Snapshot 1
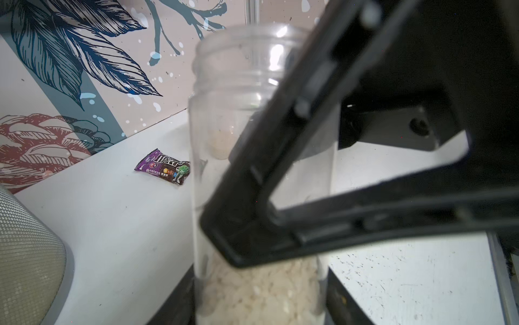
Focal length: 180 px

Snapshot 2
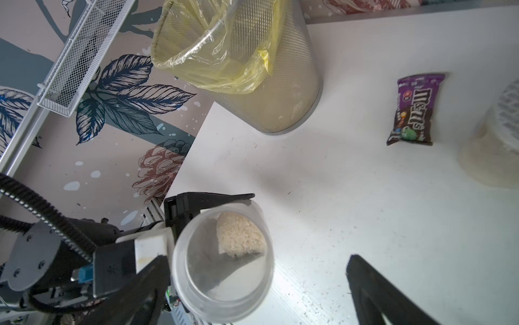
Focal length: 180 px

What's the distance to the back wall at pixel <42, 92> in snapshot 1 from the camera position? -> about 370 millimeters
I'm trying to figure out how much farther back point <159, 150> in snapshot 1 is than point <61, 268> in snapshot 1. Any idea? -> about 181 millimeters
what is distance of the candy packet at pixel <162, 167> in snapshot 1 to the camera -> about 364 millimeters
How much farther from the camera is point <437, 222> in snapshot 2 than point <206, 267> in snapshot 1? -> 194 millimeters
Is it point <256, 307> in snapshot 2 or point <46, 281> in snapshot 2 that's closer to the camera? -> point <256, 307> in snapshot 2
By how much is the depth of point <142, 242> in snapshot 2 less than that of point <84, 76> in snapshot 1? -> 282 millimeters
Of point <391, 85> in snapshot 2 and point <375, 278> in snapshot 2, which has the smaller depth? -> point <375, 278> in snapshot 2
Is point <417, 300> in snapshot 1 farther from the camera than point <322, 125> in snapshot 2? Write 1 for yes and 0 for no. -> 0
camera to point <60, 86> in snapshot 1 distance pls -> about 390 millimeters
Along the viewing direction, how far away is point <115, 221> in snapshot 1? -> about 301 millimeters
